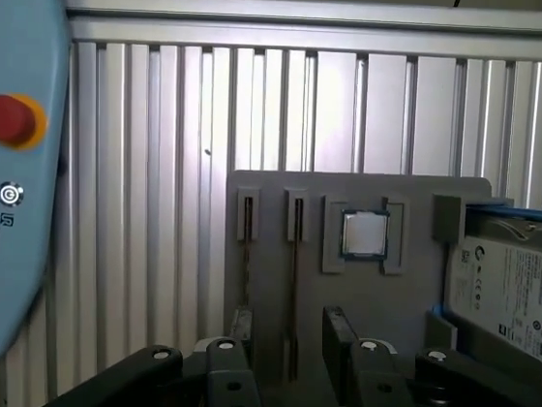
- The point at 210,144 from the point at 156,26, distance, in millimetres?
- The real-world distance between the point at 210,144 and the point at 156,26 is approximately 96 mm.
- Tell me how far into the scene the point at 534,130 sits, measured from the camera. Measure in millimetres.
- The point at 534,130 appears at a camera distance of 309 mm.
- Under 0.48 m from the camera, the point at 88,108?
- yes
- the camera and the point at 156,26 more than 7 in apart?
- yes
